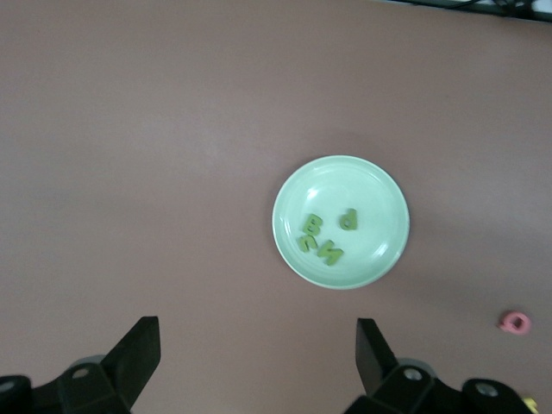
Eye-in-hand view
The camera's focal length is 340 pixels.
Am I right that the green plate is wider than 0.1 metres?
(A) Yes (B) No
(A)
